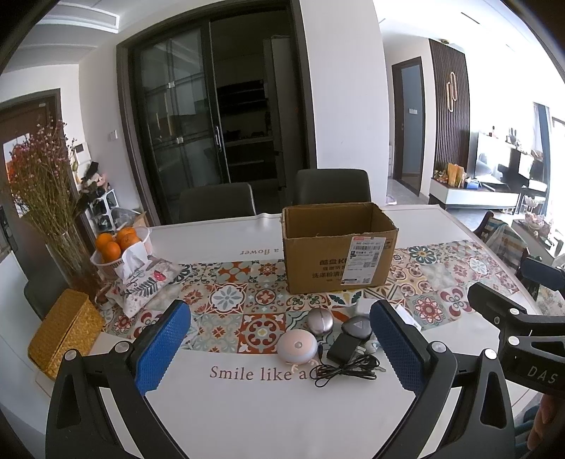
Between the spot at (175, 259) and the spot at (281, 149), the one more in the foreground is the spot at (175, 259).
The distance from the camera to the spot at (265, 166) is 12 ft.
Straight-line distance, the spot at (140, 250) to the spot at (436, 132): 10 ft.
From the viewpoint of this photo, the spot at (436, 132) is 7 ft away.
The camera sees the spot at (119, 195) at a depth of 6 ft.
Comparing the spot at (140, 250) with the spot at (432, 212), the nearer to the camera is the spot at (140, 250).
The distance of the spot at (265, 166) from the spot at (281, 149) is about 6 ft.
